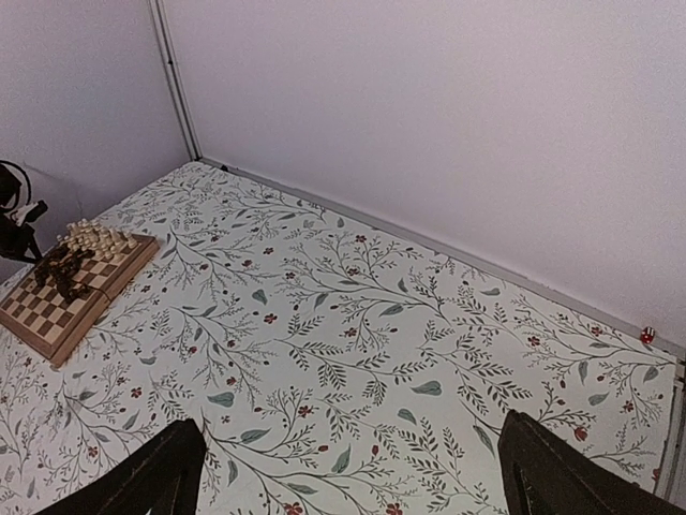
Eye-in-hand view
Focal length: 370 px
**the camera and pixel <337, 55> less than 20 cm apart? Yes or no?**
No

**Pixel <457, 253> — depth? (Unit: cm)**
About 52.6 cm

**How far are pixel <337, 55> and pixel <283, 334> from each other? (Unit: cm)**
About 40.2 cm

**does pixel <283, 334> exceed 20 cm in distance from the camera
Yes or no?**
Yes

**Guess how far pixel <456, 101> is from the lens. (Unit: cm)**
About 41.6 cm

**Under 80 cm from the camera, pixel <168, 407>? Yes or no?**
Yes

